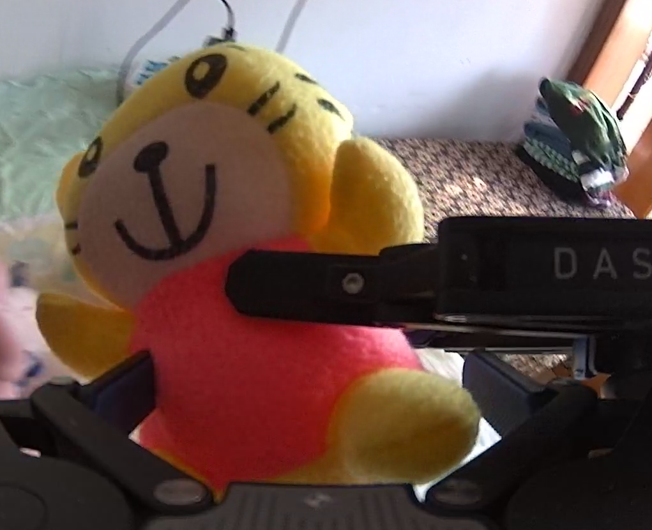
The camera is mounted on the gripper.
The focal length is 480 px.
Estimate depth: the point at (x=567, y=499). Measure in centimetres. About 5.6 cm.
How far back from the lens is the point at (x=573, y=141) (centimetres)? About 92.4 cm.
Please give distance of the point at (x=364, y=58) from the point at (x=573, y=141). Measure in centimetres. About 50.4 cm.
